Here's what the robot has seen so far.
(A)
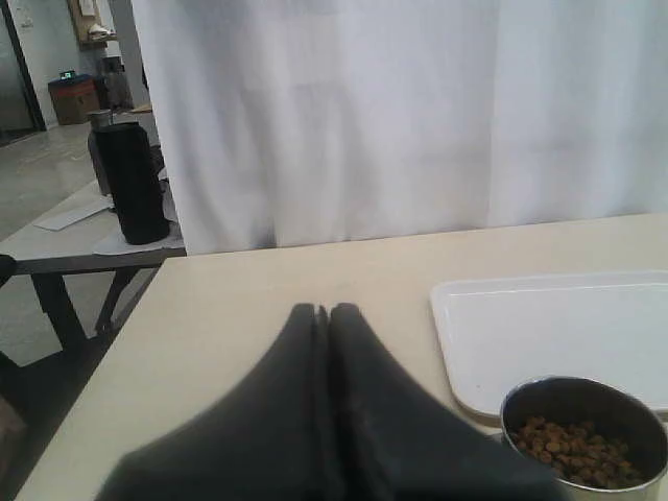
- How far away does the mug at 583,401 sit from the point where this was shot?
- 352 mm
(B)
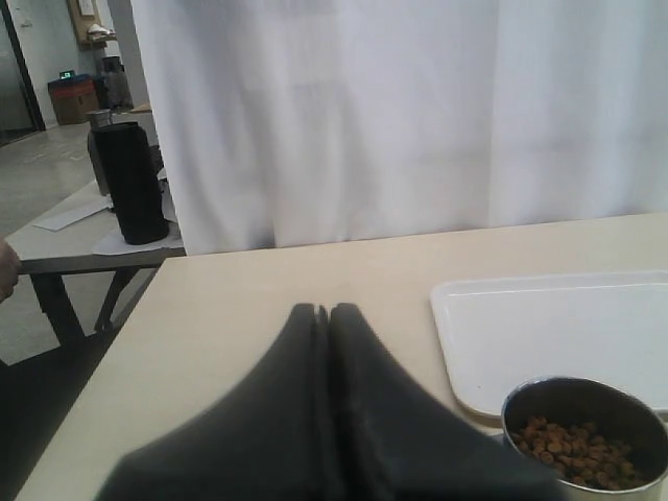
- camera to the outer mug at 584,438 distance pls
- 343 mm
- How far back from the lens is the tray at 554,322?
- 527 mm
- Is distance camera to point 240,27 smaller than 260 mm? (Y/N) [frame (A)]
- N
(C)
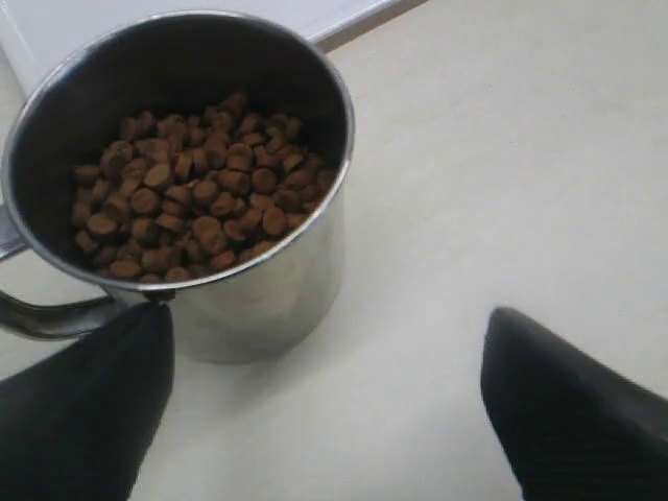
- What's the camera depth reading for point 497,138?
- 222 mm
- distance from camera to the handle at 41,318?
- 141 mm
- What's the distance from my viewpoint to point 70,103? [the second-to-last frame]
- 4646 mm
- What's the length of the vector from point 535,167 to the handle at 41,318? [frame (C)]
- 186 mm
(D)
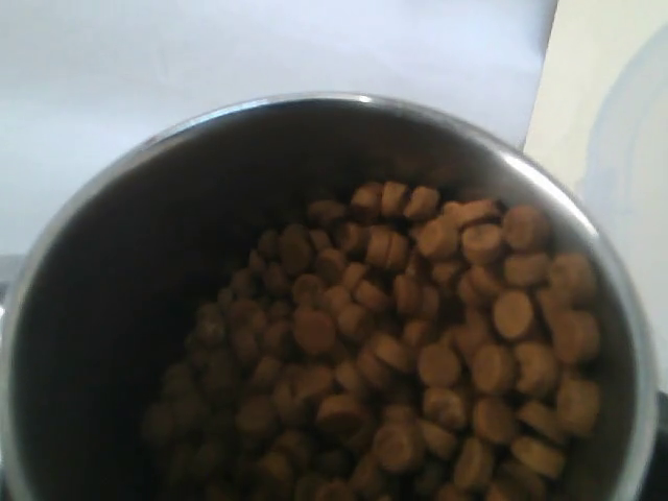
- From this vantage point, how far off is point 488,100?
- 383 mm
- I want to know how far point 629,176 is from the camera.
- 312 mm
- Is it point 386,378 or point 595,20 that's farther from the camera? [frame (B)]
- Point 595,20
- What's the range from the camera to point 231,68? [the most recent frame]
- 327 mm
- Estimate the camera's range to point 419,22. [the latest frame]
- 343 mm
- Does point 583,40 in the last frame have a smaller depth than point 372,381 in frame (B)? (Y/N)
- N
